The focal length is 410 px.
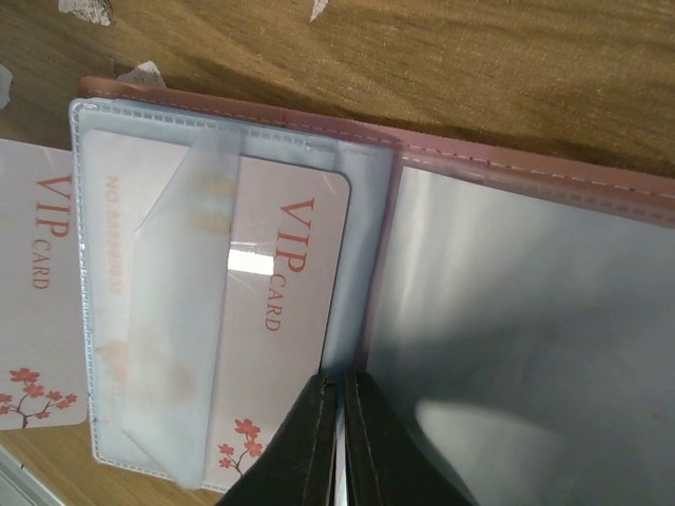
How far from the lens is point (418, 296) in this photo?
8.3 cm

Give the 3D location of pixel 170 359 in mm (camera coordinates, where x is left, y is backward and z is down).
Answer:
(39, -94, 24)

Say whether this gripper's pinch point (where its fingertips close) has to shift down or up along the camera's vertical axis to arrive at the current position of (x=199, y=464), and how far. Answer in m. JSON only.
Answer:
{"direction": "down", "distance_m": 0.020}

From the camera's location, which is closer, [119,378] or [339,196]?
[339,196]

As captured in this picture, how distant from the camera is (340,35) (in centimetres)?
8.0

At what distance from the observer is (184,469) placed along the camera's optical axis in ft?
0.345

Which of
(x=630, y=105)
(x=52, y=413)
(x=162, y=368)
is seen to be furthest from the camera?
(x=52, y=413)

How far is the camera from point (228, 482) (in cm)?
10.5

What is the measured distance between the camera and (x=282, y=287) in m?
0.085

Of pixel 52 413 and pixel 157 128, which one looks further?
pixel 52 413

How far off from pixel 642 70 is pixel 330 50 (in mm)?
54

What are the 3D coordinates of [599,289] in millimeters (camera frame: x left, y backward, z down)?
(-44, -70, 6)

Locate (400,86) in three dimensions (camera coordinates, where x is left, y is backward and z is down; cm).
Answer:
(-1.2, -7.8, -3.2)

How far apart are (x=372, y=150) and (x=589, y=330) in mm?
50

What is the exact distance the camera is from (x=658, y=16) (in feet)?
0.199

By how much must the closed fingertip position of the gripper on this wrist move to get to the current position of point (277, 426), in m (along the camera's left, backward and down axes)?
(0.015, -0.001, 0.008)

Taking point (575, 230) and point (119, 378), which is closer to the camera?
point (575, 230)

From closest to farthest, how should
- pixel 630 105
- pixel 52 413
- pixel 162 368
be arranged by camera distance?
1. pixel 630 105
2. pixel 162 368
3. pixel 52 413

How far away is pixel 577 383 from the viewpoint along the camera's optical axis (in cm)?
7.5

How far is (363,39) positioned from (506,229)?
0.148ft

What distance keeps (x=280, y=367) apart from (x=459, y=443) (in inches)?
1.65

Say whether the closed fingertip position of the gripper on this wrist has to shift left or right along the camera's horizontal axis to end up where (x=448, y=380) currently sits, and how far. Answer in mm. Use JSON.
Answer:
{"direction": "right", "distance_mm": 22}

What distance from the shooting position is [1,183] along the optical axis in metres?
0.084

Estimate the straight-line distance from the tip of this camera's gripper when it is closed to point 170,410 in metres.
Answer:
0.042

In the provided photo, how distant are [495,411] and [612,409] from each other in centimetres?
2.0

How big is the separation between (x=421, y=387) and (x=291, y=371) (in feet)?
0.093

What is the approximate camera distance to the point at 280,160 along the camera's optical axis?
0.251 feet
